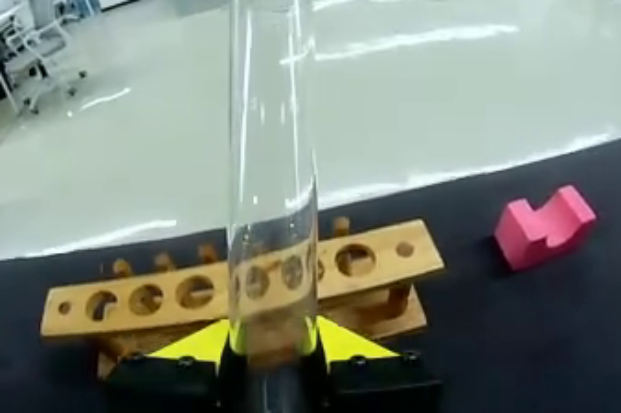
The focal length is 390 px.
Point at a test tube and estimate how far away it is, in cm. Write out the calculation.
Pixel: (274, 166)
Opposite edges: (230, 288), (315, 288)
Size in pixels = 315 - 230 = 85 px
Actual size ≈ 2.0 cm
Depth = focal length × actual size / size in pixels = 390 × 2.0 / 85 = 9.2 cm
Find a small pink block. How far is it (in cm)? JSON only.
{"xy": [531, 235], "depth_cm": 24.6}
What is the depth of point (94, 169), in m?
1.804
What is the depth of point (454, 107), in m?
1.829
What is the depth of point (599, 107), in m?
1.701
